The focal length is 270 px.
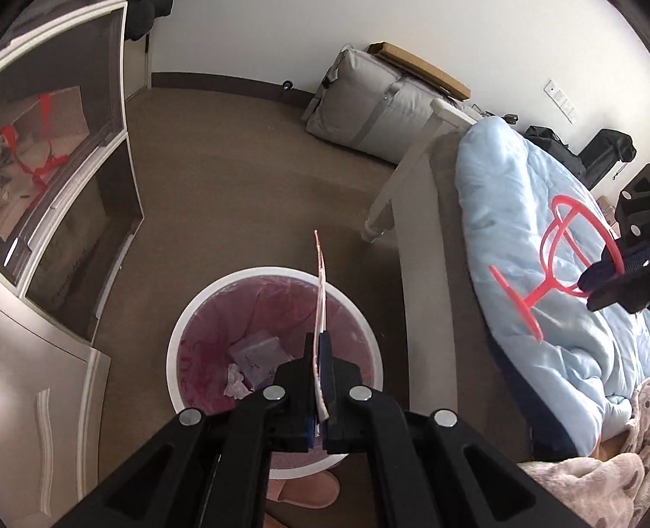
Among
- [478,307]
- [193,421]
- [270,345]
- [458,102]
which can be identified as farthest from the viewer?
[458,102]

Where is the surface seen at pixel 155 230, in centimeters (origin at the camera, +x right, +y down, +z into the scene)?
(-44.8, -9.5, 60.3)

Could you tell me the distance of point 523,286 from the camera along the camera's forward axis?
207 mm

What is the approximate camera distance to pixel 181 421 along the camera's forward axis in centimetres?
5.9

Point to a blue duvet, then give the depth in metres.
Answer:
(542, 230), 0.269 metres

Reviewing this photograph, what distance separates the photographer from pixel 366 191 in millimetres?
943

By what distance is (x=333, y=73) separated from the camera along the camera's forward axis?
77.1 cm

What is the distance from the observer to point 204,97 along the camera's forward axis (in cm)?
99.7

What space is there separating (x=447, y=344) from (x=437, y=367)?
0.04m

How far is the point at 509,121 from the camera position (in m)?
0.95

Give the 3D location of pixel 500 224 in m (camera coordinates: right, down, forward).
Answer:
(0.196, -0.047, 0.249)

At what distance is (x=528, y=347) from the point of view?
16.3 centimetres

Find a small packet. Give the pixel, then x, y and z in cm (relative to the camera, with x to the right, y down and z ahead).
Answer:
(256, 356), at (-12.4, 16.7, 45.4)

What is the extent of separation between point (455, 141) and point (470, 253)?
28.2 centimetres

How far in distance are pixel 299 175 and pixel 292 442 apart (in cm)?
88.9

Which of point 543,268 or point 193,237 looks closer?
point 543,268

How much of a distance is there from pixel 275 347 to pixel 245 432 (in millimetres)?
436

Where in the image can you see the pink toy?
[549,282]

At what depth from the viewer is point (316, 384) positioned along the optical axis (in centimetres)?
8.3

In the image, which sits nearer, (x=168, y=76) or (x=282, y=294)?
(x=282, y=294)

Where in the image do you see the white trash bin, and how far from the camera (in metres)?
(195, 317), 0.286 metres
